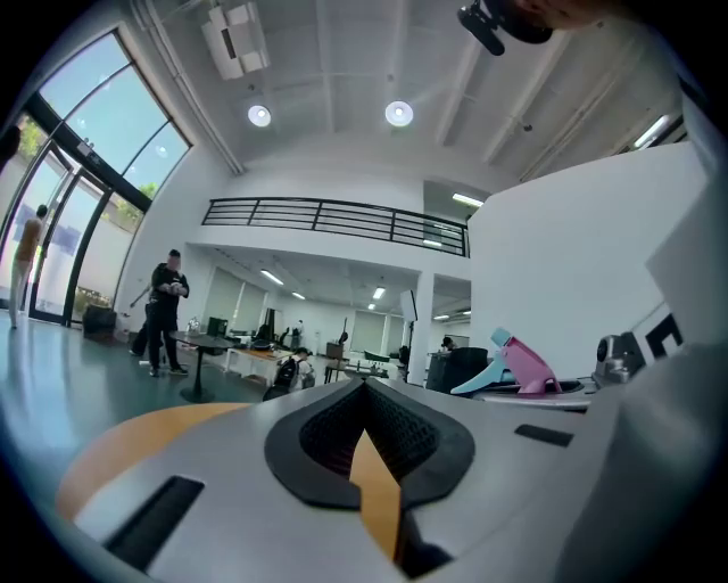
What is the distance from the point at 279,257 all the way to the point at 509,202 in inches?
143.68

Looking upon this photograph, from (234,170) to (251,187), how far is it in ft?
2.635

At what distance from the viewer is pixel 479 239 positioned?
2.114 meters

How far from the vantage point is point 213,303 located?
3.079 metres

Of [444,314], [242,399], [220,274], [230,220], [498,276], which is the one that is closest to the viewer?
[242,399]

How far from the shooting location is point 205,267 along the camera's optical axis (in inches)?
108.15

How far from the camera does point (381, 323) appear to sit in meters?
5.846

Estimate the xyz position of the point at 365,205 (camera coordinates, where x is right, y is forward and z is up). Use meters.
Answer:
(0.018, 2.552, 1.396)

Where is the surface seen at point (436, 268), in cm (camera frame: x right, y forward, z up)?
(100.3, 228.6, 35.2)

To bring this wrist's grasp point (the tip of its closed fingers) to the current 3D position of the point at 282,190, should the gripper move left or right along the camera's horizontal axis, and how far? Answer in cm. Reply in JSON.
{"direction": "left", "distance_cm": 149.9}

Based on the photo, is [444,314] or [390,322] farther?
[390,322]

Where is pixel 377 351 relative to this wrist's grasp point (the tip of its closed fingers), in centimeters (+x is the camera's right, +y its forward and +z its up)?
(42.0, 559.1, -194.0)

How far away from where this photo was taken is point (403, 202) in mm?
2704

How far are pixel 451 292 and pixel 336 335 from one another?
151.22 inches

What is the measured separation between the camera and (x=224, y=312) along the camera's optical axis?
342.7 centimetres

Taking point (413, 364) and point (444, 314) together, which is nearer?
point (413, 364)

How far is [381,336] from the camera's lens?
5.786 m

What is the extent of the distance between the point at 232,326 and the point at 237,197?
305.9cm

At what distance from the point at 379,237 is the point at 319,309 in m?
3.797

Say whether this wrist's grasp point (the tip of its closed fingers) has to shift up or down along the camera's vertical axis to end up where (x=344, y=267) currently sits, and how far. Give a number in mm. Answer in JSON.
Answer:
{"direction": "up", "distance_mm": 512}

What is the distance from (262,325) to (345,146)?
5151mm

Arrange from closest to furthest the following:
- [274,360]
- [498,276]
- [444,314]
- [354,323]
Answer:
[498,276], [274,360], [444,314], [354,323]

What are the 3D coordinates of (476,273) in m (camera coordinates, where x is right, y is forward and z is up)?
(1.552, 2.140, 0.271)

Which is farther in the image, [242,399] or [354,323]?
[354,323]

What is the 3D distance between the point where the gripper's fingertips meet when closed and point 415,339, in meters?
2.169

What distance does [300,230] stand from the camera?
7.675 ft

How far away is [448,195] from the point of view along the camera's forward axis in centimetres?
307.0
